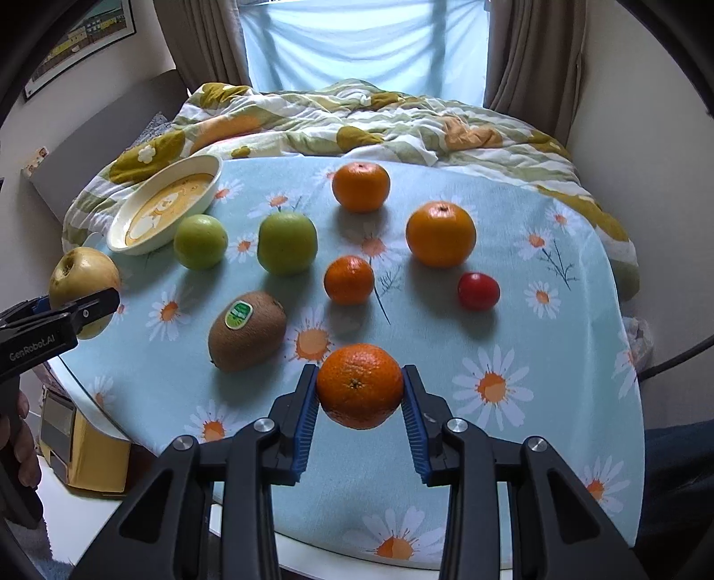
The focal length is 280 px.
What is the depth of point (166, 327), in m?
0.213
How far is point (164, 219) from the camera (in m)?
0.291
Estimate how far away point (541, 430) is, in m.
0.149
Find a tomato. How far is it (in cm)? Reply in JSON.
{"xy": [479, 291], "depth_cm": 18.9}
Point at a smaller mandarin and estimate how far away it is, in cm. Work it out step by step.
Location: (348, 280)
Opposite edges: (323, 280), (374, 280)
Apparent size = 374 - 323 = 51 px
Actual size ≈ 3.7 cm
Depth = focal length · actual size / apparent size = 280 · 3.7 / 51 = 20.3 cm
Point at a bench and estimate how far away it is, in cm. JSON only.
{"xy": [558, 339], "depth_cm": 18.3}
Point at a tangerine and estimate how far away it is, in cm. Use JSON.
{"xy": [359, 386], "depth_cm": 9.0}
